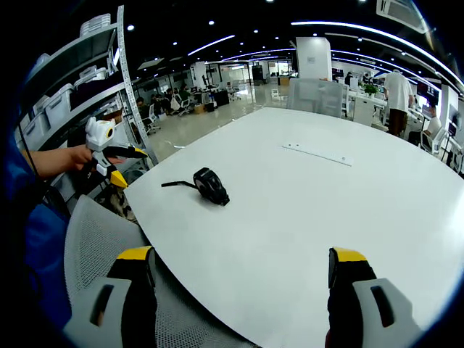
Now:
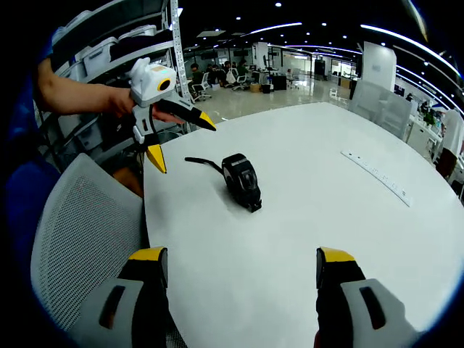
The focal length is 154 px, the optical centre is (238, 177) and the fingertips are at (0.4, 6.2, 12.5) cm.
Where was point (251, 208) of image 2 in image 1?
[223, 203]
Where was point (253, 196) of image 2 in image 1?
[221, 194]
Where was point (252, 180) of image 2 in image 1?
[217, 182]
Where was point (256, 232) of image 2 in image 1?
[231, 217]
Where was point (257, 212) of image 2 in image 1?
[228, 205]
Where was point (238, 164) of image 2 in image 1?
[205, 174]
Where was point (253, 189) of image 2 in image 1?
[220, 189]
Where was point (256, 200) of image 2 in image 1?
[224, 196]
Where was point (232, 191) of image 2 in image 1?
[205, 195]
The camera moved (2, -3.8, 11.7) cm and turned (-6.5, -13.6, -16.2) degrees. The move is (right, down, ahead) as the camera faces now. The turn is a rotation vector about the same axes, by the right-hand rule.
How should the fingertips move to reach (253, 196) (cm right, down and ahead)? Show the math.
In image 1: (221, 194)
Lens distortion: small
Corrected for the turn = (221, 194) rotated by (6.5, 13.6, 16.2) degrees = (256, 176)
Shift in y = 176 - 196 = -20 px
Pixels from centre = 176 - 177 = -1 px
Depth = (focal length * move down - pixels from centre * move ahead) / shift = (154 * (-3.8) - (-1) * 11.7) / (-20) = (-585.2 - (-11.7)) / (-20) = -573.5 / (-20) = 28.7 cm
Right of the camera = (x - centre x) * depth / focal length = (253 - 238) * 28.7 / 154 = 2.8 cm
Down from the camera = (y - centre y) * depth / focal length = (196 - 177) * 28.7 / 154 = 3.5 cm
Offset = (right, down, depth) - fingertips = (2.8, 3.5, 28.7) - (0.4, 6.2, 12.5) = (2.4, -2.7, 16.2) cm
Between the fingers? no
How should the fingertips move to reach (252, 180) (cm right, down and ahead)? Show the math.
In image 1: (217, 182)
Lens distortion: small
Corrected for the turn = (217, 182) rotated by (6.5, 13.6, 16.2) degrees = (255, 164)
Shift in y = 164 - 180 = -16 px
Pixels from centre = 164 - 177 = -13 px
Depth = (focal length * move down - pixels from centre * move ahead) / shift = (154 * (-3.8) - (-13) * 11.7) / (-16) = (-585.2 - (-152.1)) / (-16) = -433.1 / (-16) = 27.1 cm
Right of the camera = (x - centre x) * depth / focal length = (252 - 238) * 27.1 / 154 = 2.5 cm
Down from the camera = (y - centre y) * depth / focal length = (180 - 177) * 27.1 / 154 = 0.5 cm
Offset = (right, down, depth) - fingertips = (2.5, 0.5, 27.1) - (0.4, 6.2, 12.5) = (2.1, -5.7, 14.6) cm
Between the fingers? no
